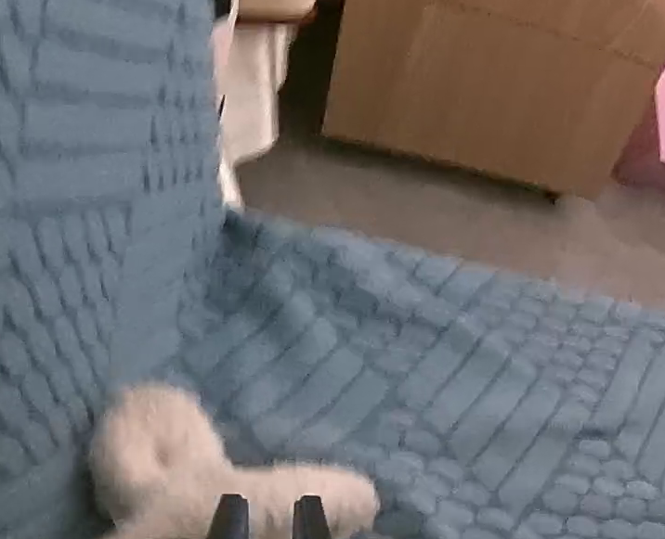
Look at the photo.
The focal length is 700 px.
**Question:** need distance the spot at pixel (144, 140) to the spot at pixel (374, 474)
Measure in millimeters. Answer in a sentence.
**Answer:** In the real scene, the spot at pixel (144, 140) and the spot at pixel (374, 474) are separated by 133 millimeters, point to point.

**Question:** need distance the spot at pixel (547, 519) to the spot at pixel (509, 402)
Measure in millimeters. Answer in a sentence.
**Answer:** In the real scene, the spot at pixel (547, 519) and the spot at pixel (509, 402) are separated by 49 millimeters, point to point.

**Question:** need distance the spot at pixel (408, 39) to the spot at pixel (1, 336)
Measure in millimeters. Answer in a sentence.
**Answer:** In the real scene, the spot at pixel (408, 39) and the spot at pixel (1, 336) are separated by 754 millimeters, point to point.

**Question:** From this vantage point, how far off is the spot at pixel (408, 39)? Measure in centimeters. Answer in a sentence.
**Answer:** The spot at pixel (408, 39) appears at a camera distance of 81.2 centimeters.

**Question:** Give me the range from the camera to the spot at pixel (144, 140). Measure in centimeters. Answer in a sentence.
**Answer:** In this image, the depth of the spot at pixel (144, 140) is roughly 19.1 centimeters.

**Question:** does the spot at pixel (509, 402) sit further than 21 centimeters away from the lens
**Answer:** yes

